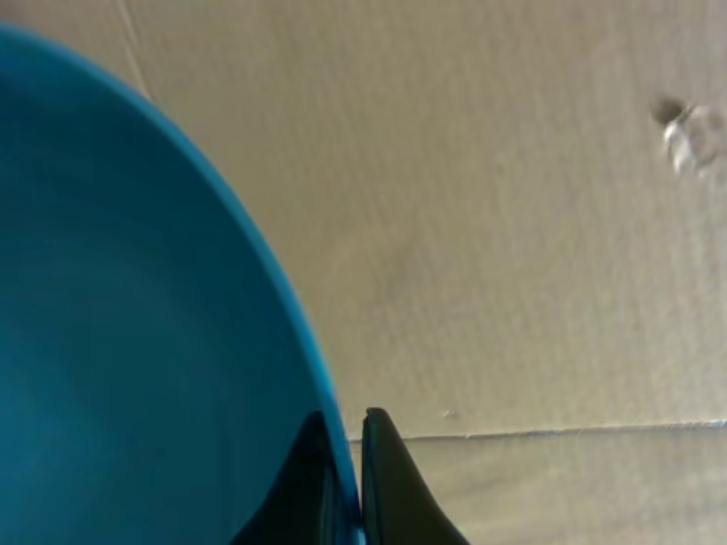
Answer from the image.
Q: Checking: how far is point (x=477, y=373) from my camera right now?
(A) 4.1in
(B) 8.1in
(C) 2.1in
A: B
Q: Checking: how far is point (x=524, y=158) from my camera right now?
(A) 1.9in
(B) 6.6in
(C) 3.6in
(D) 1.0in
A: B
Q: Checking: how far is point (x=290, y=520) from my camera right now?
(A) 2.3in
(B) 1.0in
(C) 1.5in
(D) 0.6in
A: A
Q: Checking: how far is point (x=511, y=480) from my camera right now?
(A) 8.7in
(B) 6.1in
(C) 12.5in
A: A
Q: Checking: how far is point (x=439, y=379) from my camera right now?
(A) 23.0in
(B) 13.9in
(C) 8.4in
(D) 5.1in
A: C
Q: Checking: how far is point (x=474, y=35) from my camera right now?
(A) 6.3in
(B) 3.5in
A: A
